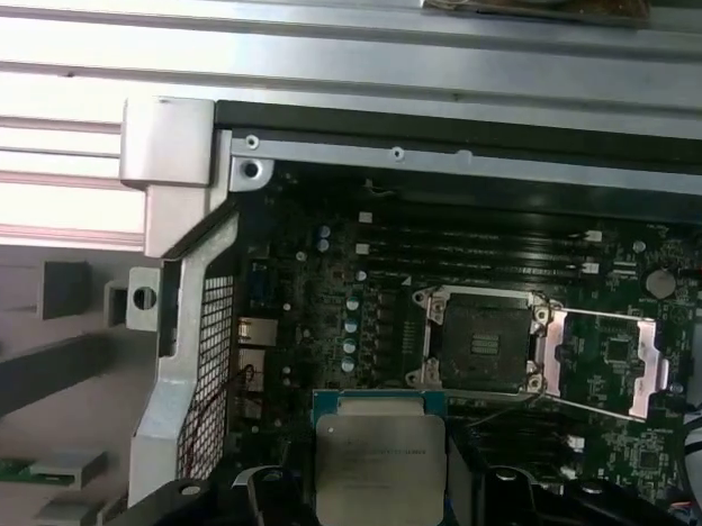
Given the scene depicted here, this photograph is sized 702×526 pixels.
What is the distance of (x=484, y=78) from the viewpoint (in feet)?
1.048

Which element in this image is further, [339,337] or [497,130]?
[339,337]

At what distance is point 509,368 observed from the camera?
0.996 feet

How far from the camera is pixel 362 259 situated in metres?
0.303

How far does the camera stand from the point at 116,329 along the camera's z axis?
318mm

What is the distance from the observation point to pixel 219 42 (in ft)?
1.052

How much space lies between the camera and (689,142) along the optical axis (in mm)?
152

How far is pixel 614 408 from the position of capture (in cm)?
30.6

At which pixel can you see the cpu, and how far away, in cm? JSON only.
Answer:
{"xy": [379, 468], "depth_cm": 14.6}

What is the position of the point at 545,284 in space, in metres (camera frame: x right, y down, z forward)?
(0.133, 0.015, 0.305)

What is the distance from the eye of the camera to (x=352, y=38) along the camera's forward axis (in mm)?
320

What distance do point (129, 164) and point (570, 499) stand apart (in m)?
0.168

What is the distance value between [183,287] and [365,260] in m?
0.154

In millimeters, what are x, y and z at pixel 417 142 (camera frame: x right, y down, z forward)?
(23, -42, 155)

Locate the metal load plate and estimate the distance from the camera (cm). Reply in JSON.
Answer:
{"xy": [608, 354], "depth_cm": 30.6}

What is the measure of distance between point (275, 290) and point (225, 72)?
16.1 centimetres

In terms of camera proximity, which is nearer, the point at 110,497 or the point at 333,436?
the point at 333,436

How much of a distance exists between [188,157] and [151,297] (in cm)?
5.7
